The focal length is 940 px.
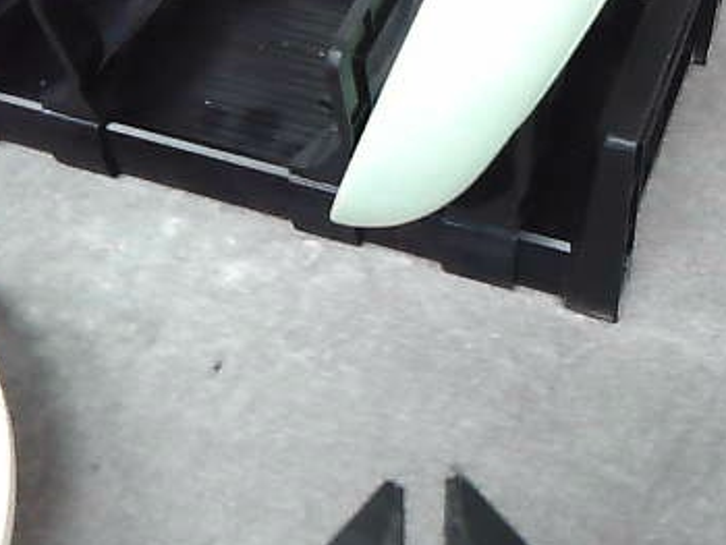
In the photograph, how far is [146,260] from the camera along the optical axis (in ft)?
1.014

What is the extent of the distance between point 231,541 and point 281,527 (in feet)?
0.045

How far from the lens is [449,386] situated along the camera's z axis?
0.268 m

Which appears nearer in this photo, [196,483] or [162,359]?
[196,483]

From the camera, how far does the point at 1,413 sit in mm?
259

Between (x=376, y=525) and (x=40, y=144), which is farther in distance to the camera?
(x=40, y=144)

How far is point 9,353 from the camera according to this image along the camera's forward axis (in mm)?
299

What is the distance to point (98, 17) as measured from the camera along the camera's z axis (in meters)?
0.318

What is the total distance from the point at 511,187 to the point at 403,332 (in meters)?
0.057

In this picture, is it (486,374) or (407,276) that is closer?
(486,374)

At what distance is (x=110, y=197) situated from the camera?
0.326 m

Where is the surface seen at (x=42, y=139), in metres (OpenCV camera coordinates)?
(-0.110, -0.046, 0.333)

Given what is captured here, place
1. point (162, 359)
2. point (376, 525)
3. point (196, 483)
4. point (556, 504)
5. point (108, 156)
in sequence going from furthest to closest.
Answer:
point (108, 156) > point (162, 359) > point (196, 483) > point (556, 504) > point (376, 525)

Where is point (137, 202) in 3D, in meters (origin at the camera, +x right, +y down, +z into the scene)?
(-0.076, -0.024, 0.323)

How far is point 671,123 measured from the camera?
0.304m

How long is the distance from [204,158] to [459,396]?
0.368 ft

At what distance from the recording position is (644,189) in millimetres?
285

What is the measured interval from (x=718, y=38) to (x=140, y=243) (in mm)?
209

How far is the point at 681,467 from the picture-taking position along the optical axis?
244mm

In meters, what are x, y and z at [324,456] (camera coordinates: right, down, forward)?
(-0.011, 0.052, 0.263)

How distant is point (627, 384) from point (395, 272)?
3.09 inches

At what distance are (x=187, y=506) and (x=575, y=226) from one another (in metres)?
0.132

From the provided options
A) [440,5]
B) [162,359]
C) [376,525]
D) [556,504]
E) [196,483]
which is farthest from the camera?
[162,359]
